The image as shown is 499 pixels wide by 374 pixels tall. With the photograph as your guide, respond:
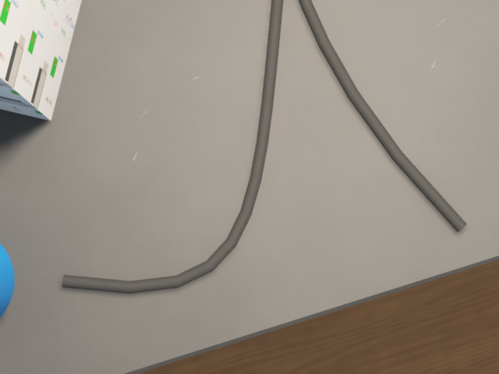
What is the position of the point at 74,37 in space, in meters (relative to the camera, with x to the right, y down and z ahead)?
(-0.087, -0.075, 0.563)

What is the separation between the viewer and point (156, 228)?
0.56 meters

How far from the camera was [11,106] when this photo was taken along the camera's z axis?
537mm

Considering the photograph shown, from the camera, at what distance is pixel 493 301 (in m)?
1.19

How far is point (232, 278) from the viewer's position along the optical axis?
552 mm

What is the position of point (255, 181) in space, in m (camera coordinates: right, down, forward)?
(0.003, -0.003, 0.551)

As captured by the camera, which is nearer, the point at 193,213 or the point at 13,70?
the point at 13,70

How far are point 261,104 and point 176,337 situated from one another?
0.398ft

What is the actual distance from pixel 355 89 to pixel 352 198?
5.3cm

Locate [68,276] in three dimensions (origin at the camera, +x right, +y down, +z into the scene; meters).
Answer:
(-0.088, 0.044, 0.547)

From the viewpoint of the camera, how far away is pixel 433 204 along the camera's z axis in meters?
0.55

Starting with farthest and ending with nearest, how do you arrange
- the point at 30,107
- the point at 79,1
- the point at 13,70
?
the point at 79,1
the point at 30,107
the point at 13,70

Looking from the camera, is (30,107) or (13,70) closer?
(13,70)

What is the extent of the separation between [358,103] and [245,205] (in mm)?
75

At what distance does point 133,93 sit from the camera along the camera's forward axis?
56.1 cm

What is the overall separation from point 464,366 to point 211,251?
2.289 ft

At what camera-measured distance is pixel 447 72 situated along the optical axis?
1.843 feet

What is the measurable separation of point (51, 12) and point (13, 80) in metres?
0.05

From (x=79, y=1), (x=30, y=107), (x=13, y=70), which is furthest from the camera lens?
(x=79, y=1)

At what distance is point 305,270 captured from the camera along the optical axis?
553 millimetres

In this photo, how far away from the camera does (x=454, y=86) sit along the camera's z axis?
0.56 metres

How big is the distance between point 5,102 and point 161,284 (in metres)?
0.11
